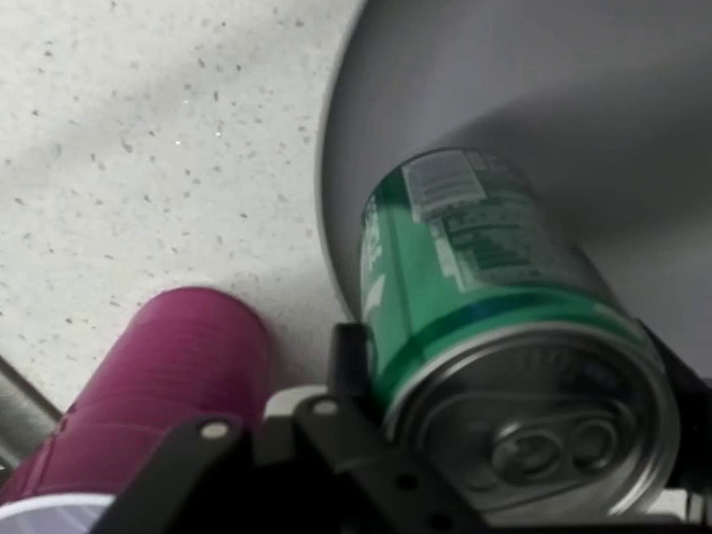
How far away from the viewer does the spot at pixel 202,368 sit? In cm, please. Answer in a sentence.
Seen from the camera, the spot at pixel 202,368 lies at a depth of 23.1 cm.
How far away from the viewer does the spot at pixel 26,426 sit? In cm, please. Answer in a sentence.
Seen from the camera, the spot at pixel 26,426 lies at a depth of 31.6 cm.
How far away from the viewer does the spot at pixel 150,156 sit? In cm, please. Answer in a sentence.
Seen from the camera, the spot at pixel 150,156 lies at a depth of 24.8 cm.
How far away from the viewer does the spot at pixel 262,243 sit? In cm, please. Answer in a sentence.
Seen from the camera, the spot at pixel 262,243 lies at a depth of 26.6 cm.
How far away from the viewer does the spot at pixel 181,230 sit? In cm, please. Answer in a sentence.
Seen from the camera, the spot at pixel 181,230 lies at a depth of 26.3 cm.
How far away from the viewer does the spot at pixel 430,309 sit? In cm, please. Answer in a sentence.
Seen from the camera, the spot at pixel 430,309 lies at a depth of 13.7 cm.
